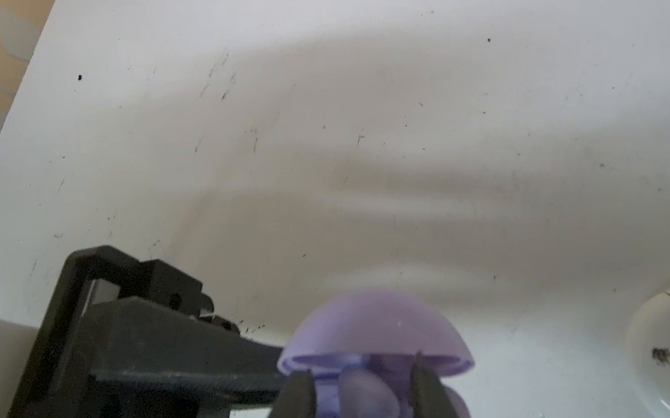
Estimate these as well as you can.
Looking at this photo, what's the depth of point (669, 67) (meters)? 0.197 m
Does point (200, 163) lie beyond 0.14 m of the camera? yes
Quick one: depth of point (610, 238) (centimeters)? 19.6 cm
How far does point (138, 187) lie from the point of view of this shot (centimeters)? 36.1 cm
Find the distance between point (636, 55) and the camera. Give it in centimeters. 20.5 cm
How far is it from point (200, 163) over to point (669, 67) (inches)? 11.5 in
